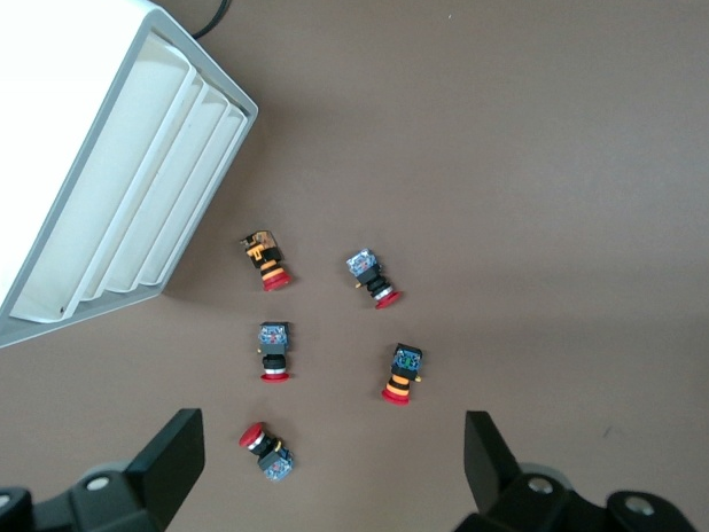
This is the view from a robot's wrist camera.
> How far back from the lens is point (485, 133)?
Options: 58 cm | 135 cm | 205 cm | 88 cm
58 cm
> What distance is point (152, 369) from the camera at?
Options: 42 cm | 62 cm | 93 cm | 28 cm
62 cm
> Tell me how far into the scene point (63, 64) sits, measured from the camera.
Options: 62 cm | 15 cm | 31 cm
31 cm
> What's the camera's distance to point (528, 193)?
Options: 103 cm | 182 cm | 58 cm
58 cm
